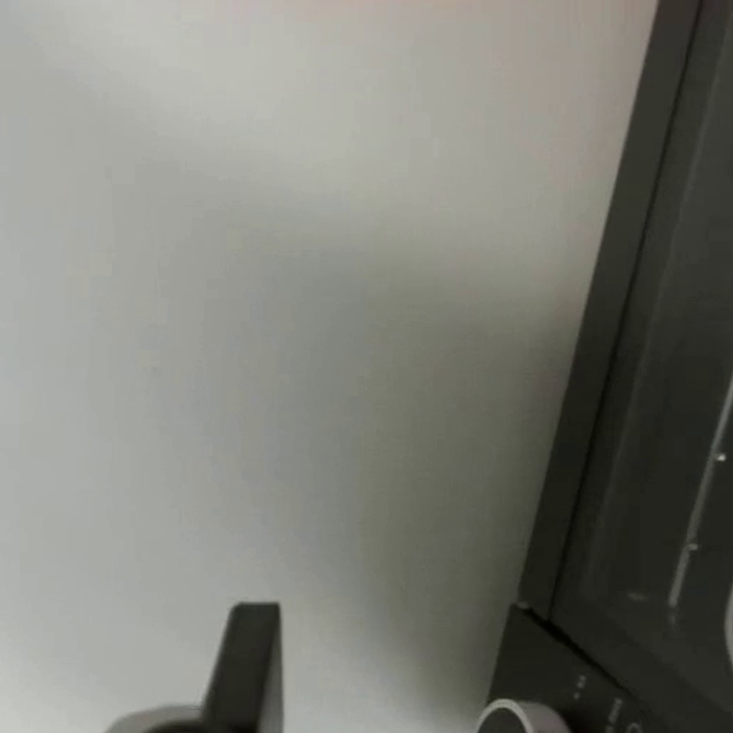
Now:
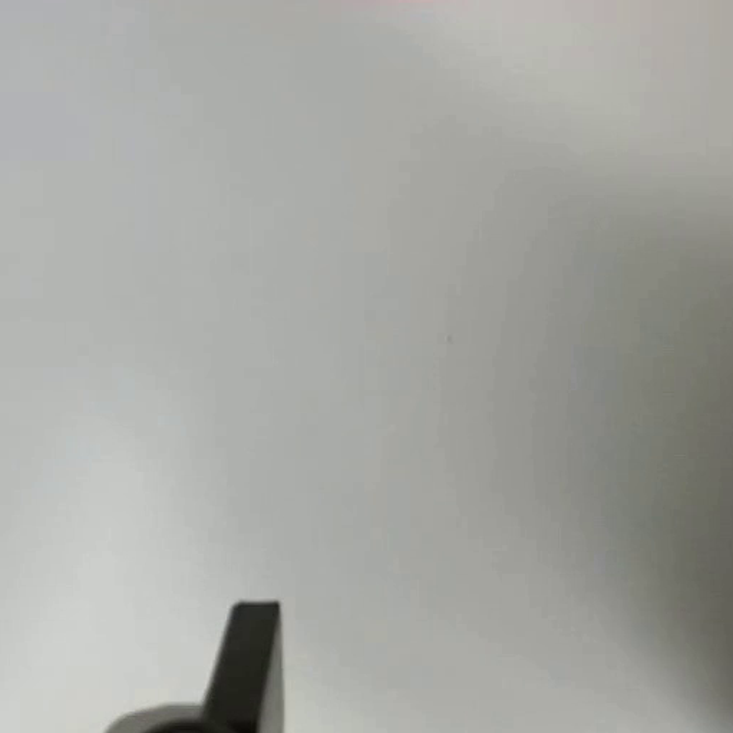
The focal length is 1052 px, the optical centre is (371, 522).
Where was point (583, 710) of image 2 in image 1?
[293, 714]
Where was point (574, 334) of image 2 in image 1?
[270, 370]
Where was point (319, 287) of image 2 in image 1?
[16, 324]
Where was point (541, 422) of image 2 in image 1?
[242, 452]
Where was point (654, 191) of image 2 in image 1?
[340, 238]
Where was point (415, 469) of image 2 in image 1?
[121, 497]
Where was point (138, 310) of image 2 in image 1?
out of view
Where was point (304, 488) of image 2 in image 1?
[11, 517]
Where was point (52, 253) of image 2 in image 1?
out of view
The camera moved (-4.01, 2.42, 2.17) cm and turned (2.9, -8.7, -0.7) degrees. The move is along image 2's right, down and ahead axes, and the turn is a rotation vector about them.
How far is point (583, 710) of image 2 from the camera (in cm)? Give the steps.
Same point in image 1: (293, 714)
Lens distortion: small
With the camera's turn undone = (293, 714) rotated by (-2.9, 8.7, 0.7) degrees = (450, 770)
Parallax in x = 450 - 583 = -133 px
Pixels from centre = 450 - 371 = 79 px
Depth = (focal length × move right - pixels from centre × move ahead) / parallax = (1052 × (-4.01) - 79 × 2.17) / (-133) = (-4218.52 - 171.43) / (-133) = -4389.95 / (-133) = 33.0 cm
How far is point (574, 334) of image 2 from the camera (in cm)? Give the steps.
Same point in image 1: (270, 370)
Lens distortion: small
With the camera's turn undone = (270, 370) rotated by (-2.9, 8.7, 0.7) degrees = (432, 424)
Parallax in x = 432 - 574 = -142 px
Pixels from centre = 432 - 371 = 61 px
Depth = (focal length × move right - pixels from centre × move ahead) / parallax = (1052 × (-4.01) - 61 × 2.17) / (-142) = (-4218.52 - 132.37) / (-142) = -4350.89 / (-142) = 30.6 cm
